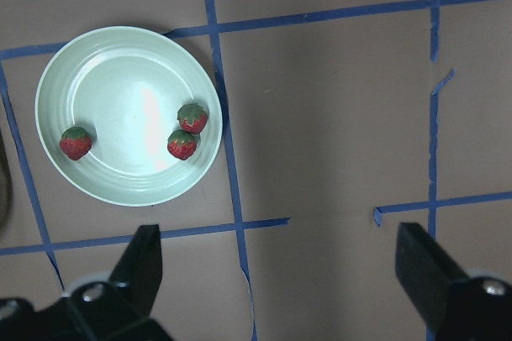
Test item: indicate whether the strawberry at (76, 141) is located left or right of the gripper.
Left
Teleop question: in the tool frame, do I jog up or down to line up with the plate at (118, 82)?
Up
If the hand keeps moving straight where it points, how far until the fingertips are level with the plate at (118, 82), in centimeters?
27.9cm
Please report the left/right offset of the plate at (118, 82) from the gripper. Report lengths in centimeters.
Left by 16.0cm
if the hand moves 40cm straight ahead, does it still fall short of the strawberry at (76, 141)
Nope
